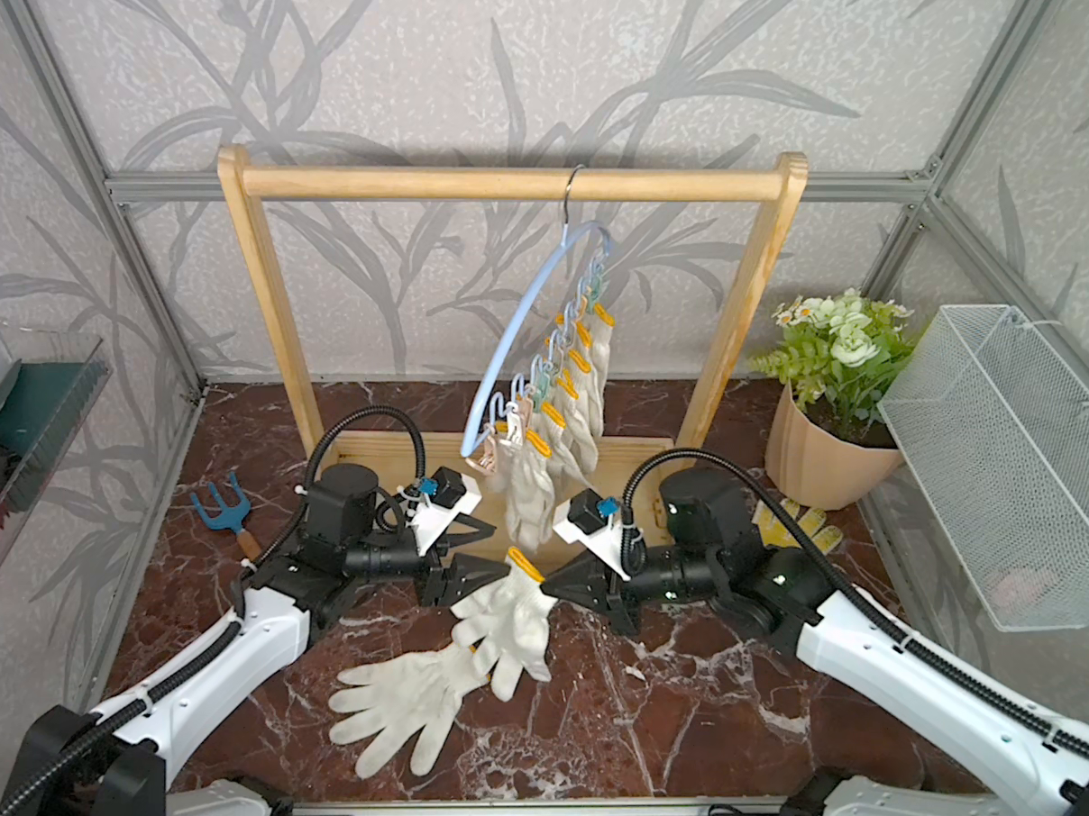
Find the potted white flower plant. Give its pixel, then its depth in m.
(828, 444), 0.909 m
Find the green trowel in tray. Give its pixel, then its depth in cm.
(33, 389), 78.6 cm
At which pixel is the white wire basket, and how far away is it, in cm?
(1042, 501), 64.8 cm
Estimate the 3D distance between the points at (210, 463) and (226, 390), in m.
0.165
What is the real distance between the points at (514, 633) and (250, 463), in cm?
59.7
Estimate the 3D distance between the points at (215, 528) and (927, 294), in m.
1.147
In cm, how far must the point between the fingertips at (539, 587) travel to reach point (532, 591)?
1.3
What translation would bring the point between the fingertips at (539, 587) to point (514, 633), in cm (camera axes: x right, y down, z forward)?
-2.5, 6.0, 3.6
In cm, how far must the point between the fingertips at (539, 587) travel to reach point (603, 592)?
7.9
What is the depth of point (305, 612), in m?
0.581
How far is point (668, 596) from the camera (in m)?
0.634
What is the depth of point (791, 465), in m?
0.999
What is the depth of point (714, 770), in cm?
81.0
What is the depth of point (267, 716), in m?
0.851
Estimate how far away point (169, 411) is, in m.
1.203
